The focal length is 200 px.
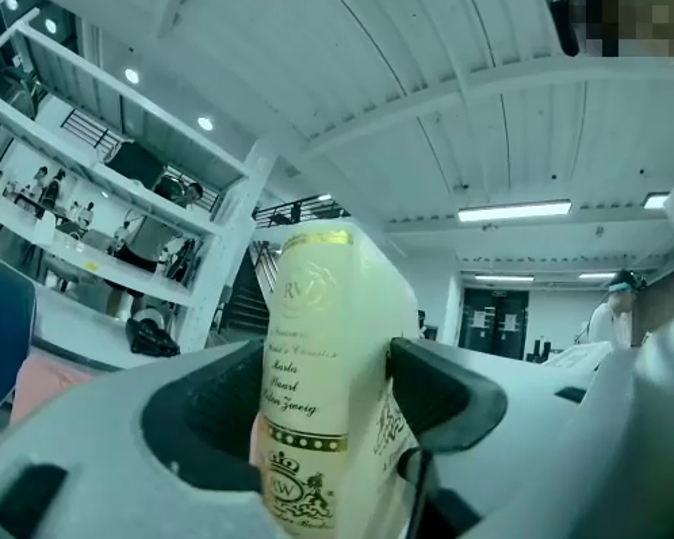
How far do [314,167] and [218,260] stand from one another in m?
1.469

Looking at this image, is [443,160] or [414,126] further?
[443,160]

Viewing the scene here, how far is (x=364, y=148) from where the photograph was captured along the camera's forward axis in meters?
1.914

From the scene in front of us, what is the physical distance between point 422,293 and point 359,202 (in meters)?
2.302

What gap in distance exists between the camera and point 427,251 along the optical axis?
408.7cm

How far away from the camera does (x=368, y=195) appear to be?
2.776 meters

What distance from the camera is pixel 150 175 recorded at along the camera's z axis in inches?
29.33

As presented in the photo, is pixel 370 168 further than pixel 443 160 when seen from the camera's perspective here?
Yes

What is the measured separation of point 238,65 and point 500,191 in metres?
3.002

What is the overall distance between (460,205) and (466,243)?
128.5 cm

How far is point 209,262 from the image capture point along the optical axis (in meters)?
1.222

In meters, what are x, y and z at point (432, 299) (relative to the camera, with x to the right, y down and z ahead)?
(1.838, 0.618, 3.799)

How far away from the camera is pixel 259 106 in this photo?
150.5 centimetres

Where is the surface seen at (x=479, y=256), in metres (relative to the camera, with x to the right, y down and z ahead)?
(2.926, -0.191, 3.742)

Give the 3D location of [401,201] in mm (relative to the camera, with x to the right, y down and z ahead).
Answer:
(909, -939, 2684)

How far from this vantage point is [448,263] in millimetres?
3787

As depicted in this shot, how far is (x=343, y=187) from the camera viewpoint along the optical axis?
2.491m

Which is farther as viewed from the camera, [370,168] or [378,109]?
[370,168]

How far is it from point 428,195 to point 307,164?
1.567 meters

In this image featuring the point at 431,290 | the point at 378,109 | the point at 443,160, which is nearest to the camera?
the point at 378,109

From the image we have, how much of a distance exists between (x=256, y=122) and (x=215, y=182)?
0.777 m

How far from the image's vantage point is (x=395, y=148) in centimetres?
180.7

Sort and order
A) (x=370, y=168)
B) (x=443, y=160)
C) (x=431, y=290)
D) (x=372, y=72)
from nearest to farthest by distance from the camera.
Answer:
(x=372, y=72), (x=443, y=160), (x=370, y=168), (x=431, y=290)
